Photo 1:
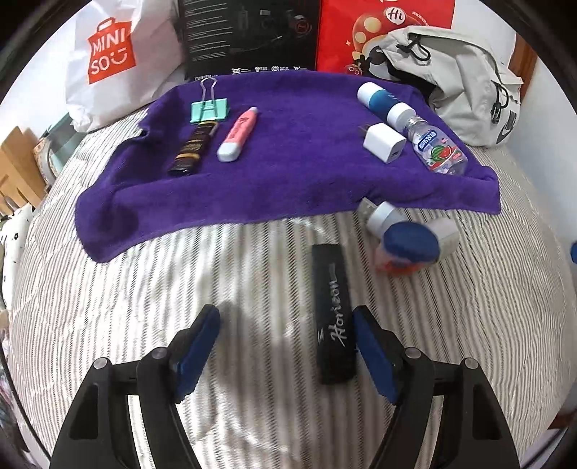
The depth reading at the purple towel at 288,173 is 121 mm.
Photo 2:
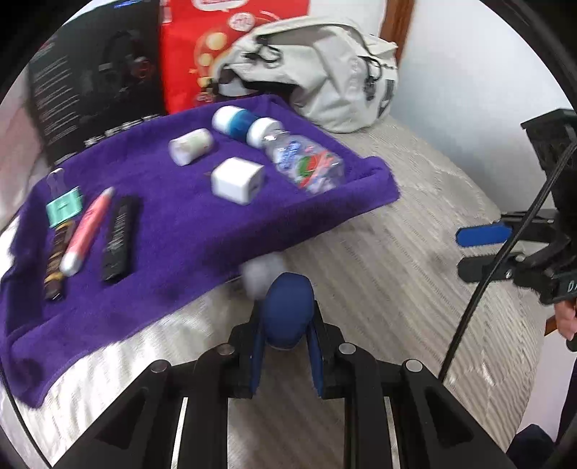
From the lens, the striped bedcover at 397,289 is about 149 mm away.
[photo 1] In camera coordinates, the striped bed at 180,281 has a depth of 128 mm.
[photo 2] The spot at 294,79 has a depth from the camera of 206 mm.
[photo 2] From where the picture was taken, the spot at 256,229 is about 119 mm away.
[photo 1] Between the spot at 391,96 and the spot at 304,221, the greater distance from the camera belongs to the spot at 391,96.
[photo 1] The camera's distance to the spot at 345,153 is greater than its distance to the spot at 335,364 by 79 mm.
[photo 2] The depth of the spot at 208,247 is 108 mm.
